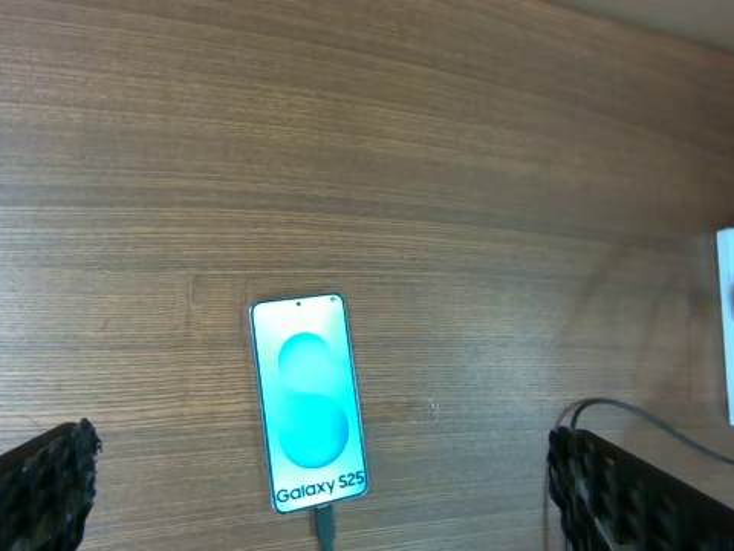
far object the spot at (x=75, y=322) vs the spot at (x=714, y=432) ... The spot at (x=714, y=432).
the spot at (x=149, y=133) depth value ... 32.8 cm.
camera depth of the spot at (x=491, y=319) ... 41.9 cm.
